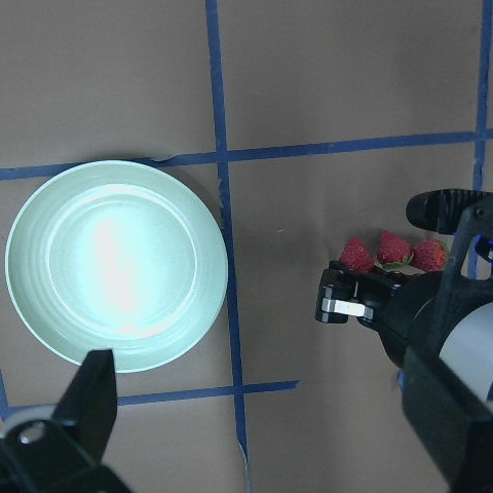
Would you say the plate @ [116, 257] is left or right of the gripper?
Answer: left
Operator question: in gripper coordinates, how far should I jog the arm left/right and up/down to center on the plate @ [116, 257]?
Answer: 11.8 cm left; 3.2 cm down
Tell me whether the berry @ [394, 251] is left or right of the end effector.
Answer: right
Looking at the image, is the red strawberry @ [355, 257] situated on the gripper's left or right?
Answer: right
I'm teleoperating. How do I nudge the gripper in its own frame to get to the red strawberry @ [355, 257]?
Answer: 10.2 cm right; 3.0 cm down; 28.2 cm forward
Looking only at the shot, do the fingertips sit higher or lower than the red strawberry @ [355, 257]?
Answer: lower
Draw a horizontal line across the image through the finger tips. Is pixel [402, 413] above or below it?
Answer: below
